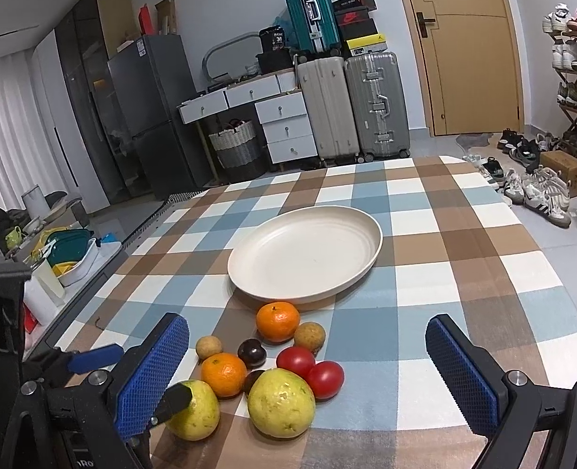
Which has more distance from the camera: point (223, 428) or point (449, 232)?
point (449, 232)
I need to know if point (512, 139) is closer than 2.5 ft to the camera. Yes or no?
No
Along the viewing direction, how far away is point (179, 49), in feet? Leave out the unit.
7.3
I want to know how far point (491, 58) is from the camera. (Unit: feet) Leave out the unit.
5.6
